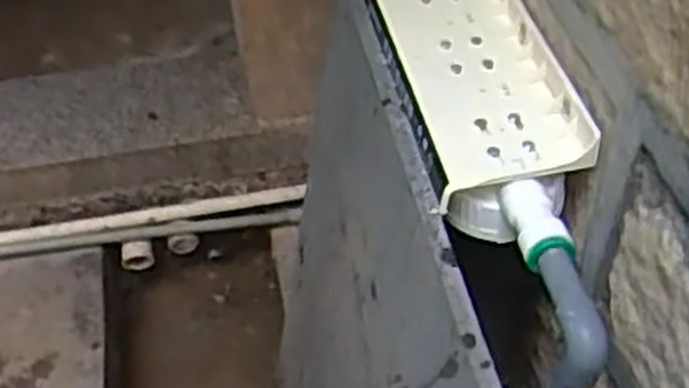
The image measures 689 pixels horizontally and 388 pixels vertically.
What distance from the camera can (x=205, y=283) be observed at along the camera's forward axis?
1690 mm

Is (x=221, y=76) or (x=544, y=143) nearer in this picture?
(x=544, y=143)

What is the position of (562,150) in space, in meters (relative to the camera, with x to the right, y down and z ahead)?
(0.177, -0.035, 0.738)

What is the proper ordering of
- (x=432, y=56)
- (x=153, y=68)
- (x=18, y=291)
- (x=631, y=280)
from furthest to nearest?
1. (x=153, y=68)
2. (x=18, y=291)
3. (x=432, y=56)
4. (x=631, y=280)

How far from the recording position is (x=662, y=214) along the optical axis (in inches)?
25.09

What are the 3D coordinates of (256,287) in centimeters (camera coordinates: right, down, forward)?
(-15.8, 17.0, 168.1)

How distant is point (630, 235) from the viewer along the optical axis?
0.69 m

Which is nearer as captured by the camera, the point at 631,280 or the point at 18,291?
the point at 631,280

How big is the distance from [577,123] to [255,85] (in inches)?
34.46

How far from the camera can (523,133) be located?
750mm

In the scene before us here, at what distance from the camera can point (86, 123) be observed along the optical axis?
1.59 meters

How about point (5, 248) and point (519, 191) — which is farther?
point (5, 248)

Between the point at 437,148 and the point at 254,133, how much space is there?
0.79 meters

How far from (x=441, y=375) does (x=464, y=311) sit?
0.231 feet

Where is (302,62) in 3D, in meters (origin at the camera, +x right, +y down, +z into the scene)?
(-0.065, -0.207, 1.458)

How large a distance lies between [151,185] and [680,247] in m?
1.10

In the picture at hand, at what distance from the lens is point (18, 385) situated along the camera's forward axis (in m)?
1.39

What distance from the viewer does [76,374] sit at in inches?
54.86

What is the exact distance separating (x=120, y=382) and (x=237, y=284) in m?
0.27

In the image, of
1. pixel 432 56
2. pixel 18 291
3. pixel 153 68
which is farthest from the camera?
pixel 153 68

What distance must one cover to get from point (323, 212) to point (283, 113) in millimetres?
511

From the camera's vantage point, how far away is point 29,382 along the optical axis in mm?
1392

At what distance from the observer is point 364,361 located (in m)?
0.93
